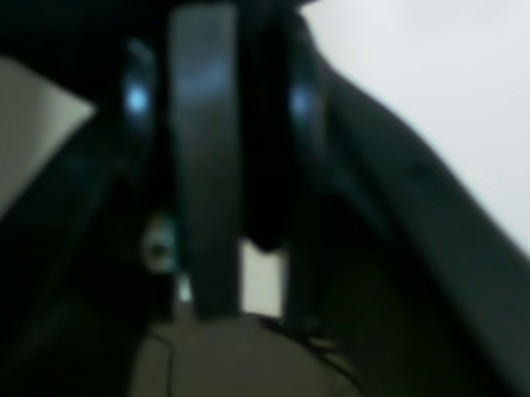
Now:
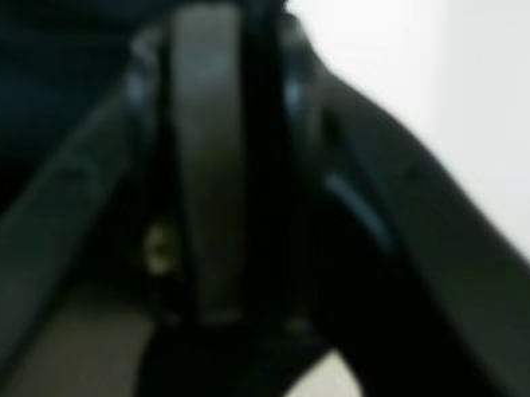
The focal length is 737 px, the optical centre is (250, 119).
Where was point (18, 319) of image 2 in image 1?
on the gripper
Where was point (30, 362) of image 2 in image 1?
on the gripper
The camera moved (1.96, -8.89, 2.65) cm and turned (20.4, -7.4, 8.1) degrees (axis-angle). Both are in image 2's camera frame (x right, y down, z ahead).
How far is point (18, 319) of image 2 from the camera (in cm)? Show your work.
Same point in image 1: it moves with the camera, so can't triangulate
Depth ~ 6.3 cm
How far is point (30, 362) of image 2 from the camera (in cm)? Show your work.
Same point in image 1: it moves with the camera, so can't triangulate
Depth ~ 6.2 cm
